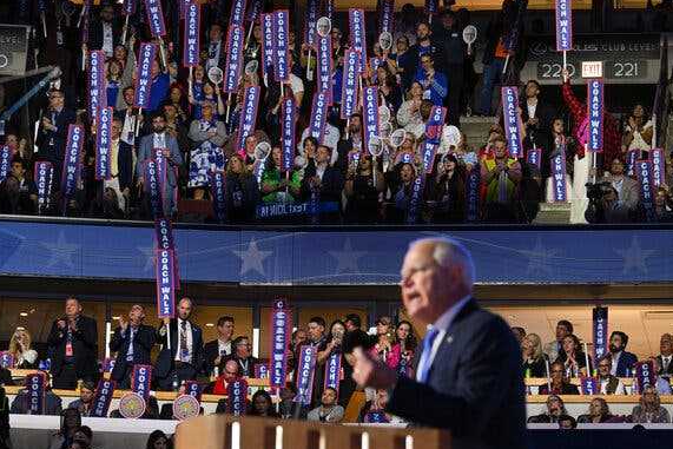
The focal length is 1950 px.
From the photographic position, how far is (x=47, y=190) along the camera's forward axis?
83.8 feet

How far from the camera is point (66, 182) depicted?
83.5 feet

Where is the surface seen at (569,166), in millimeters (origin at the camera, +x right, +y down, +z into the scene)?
(3073, -760, 25645)

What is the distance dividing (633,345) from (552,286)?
1426 millimetres

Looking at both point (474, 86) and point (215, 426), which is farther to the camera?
point (474, 86)

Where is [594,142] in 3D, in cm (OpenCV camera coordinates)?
(333, -107, 2515)

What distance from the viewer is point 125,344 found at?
73.5 feet

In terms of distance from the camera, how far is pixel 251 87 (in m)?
26.5

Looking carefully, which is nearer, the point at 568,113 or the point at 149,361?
the point at 149,361

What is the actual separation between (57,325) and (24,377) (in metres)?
0.71

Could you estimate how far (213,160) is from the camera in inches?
1014

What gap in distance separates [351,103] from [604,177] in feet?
12.6

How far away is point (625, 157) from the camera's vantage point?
83.8 ft

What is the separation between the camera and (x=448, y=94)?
91.6ft

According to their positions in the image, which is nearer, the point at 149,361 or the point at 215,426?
the point at 215,426

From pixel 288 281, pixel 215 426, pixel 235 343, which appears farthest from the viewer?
pixel 288 281

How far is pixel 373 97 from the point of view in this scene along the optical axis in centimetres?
2599

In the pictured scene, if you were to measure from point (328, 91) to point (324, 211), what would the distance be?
2028mm

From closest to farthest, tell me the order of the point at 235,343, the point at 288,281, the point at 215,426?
the point at 215,426, the point at 235,343, the point at 288,281

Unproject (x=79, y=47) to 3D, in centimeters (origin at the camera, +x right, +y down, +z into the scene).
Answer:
(-381, -262, 2889)

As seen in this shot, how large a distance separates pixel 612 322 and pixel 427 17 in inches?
213

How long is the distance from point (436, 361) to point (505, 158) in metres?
17.8

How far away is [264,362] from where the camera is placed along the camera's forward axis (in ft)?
76.9
